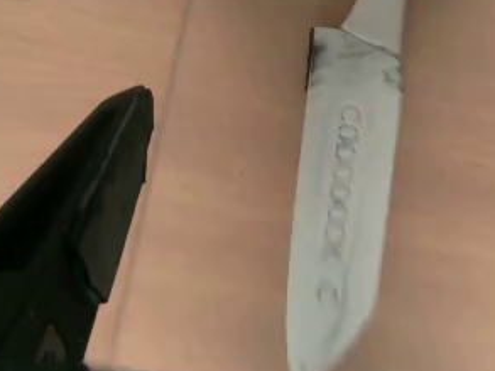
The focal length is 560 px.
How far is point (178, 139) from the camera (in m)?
0.286
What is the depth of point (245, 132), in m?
0.287
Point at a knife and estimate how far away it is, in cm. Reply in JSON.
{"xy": [355, 51], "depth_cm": 27.8}
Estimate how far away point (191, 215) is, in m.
0.281
